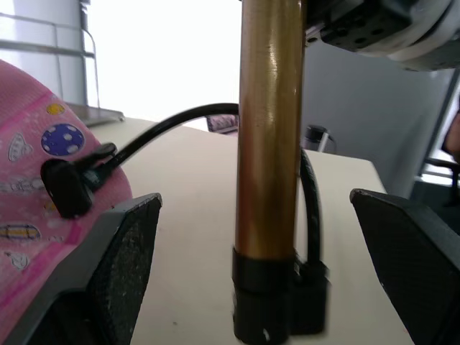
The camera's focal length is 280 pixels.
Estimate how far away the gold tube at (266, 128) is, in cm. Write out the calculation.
Actual span ~ 2.1 cm
Opposite edges: (239, 128), (299, 130)
Span in the image = sqrt((299 - 239)**2 + (130 - 128)**2) = 60 px
Distance from the camera = focal length * actual span / span in the image = 280 * 2.1 / 60 = 9.8 cm
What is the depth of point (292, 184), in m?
0.091
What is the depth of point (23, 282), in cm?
10.3
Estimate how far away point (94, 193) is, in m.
0.156
